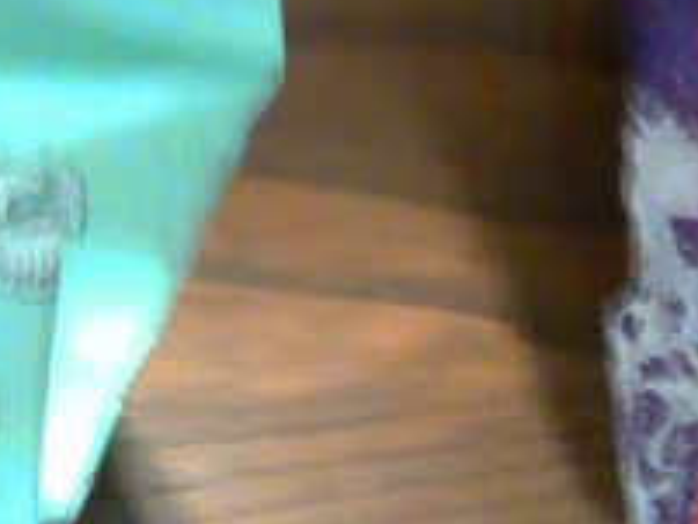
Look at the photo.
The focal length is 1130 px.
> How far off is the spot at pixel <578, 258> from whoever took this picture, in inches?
7.4 inches
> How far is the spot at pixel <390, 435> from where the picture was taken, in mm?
177 millimeters
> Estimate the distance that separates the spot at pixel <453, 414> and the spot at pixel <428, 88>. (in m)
0.052 meters
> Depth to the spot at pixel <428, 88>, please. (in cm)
17.1 centimeters
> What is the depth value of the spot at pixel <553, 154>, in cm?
18.2 centimeters
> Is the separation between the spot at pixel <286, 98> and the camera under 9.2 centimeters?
no
